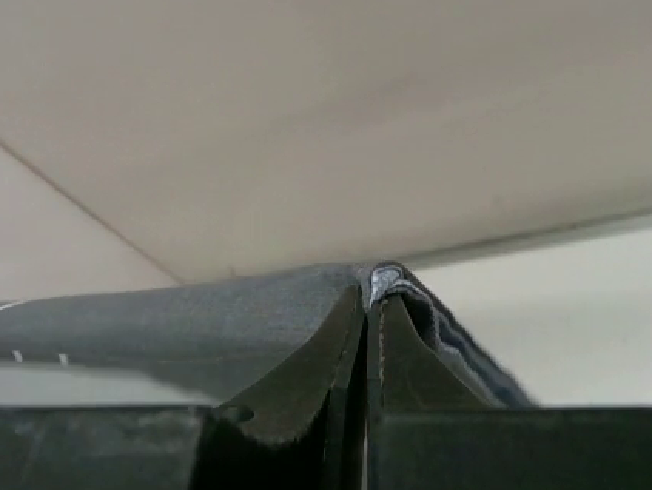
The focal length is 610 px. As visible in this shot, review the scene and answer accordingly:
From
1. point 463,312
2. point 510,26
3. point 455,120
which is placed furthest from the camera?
point 463,312

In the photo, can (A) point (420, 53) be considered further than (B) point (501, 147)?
No

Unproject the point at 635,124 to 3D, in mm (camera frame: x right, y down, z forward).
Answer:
(333, -130, 617)

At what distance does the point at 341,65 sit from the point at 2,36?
0.421m

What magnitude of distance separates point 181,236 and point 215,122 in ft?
0.893

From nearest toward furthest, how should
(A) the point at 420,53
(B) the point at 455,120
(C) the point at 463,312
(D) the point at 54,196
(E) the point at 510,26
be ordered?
(E) the point at 510,26
(A) the point at 420,53
(B) the point at 455,120
(C) the point at 463,312
(D) the point at 54,196

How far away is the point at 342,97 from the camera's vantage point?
2.284 feet

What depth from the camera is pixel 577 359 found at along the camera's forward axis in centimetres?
63.9

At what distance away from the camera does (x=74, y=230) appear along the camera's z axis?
101.5 centimetres

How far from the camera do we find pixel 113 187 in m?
0.942

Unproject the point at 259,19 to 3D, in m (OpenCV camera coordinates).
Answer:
(-0.069, -0.239, 0.645)

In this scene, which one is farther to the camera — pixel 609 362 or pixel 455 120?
pixel 455 120

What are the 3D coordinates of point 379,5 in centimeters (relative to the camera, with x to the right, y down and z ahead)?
(5.4, -23.8, 59.4)

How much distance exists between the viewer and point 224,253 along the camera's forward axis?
100.7 centimetres

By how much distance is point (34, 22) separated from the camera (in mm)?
735

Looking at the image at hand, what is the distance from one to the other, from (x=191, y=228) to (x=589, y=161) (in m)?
0.597

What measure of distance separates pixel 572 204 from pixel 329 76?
336 mm

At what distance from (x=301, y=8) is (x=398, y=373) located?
1.946ft

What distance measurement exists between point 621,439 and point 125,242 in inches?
42.93

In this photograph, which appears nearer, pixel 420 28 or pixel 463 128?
pixel 420 28

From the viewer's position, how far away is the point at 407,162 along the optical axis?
748 millimetres

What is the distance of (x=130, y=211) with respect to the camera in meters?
0.982

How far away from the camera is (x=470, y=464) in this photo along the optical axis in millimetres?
32
